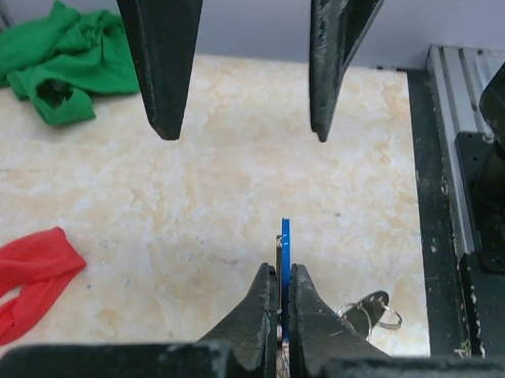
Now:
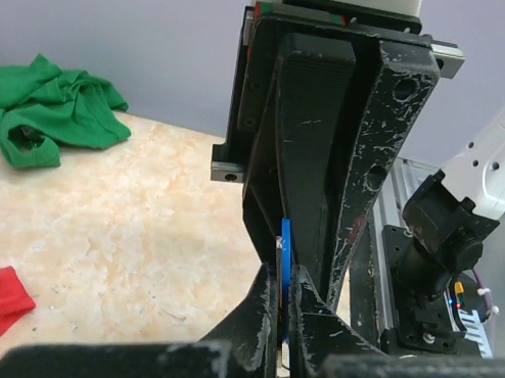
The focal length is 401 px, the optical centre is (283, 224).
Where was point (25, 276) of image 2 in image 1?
[74, 234]
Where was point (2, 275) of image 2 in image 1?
[50, 236]
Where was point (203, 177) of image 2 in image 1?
[244, 106]
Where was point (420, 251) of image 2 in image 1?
[503, 158]
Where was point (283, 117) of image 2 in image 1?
moved
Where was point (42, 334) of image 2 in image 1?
[96, 291]
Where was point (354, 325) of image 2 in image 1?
[427, 252]
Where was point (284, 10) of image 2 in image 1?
moved
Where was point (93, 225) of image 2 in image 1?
[134, 174]
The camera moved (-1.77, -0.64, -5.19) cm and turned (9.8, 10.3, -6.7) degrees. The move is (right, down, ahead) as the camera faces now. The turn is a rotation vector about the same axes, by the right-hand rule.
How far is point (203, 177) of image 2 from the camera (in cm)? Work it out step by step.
In image 1: (244, 106)
Lens distortion: small
Corrected for the turn = (244, 106) rotated by (-9.8, -10.3, 6.7) degrees = (182, 167)
Parallax in x = 182 − 203 = -21 px
Pixels from centre = 182 − 283 = -101 px
Depth = (focal length × move right − pixels from centre × move ahead) ÷ parallax = (401 × (-1.77) − (-101) × (-5.19)) ÷ (-21) = (-709.77 − 524.19) ÷ (-21) = -1233.96 ÷ (-21) = 58.8 cm
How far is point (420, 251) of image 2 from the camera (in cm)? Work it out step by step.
In image 1: (503, 158)
Lens distortion: small
Corrected for the turn = (503, 158) rotated by (-9.8, -10.3, 6.7) degrees = (417, 249)
Parallax in x = 417 − 420 = -3 px, too small to triangulate
Depth by eye ≈ 45.8 cm
